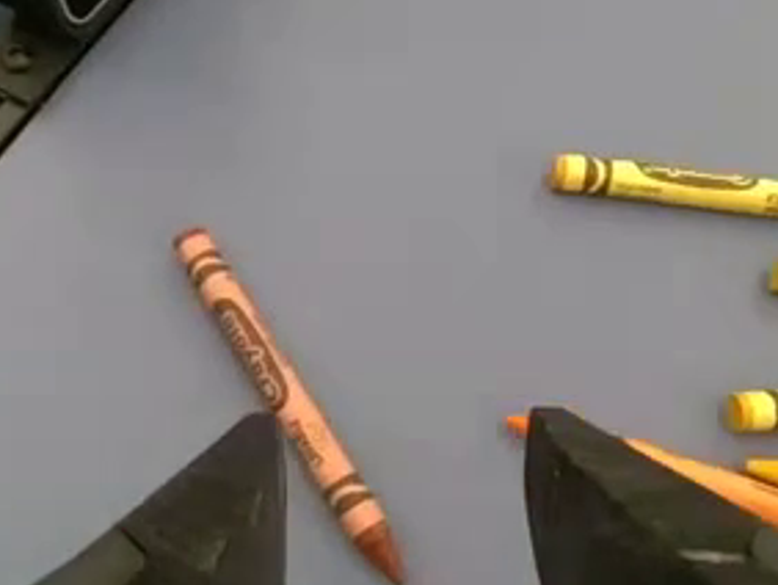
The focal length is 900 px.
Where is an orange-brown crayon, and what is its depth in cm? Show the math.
Pixel: (268, 368)
Endpoints: (183, 232), (401, 581)
Span in pixels = √((401 − 183)² + (581 − 232)²) = 411 px
Actual span ≈ 9.2 cm
Distance = focal length × actual span ÷ span in pixels = 900 × 9.2 ÷ 411 = 20.1 cm
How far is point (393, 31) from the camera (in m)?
0.24
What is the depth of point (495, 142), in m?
0.23
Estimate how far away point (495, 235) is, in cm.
21.4
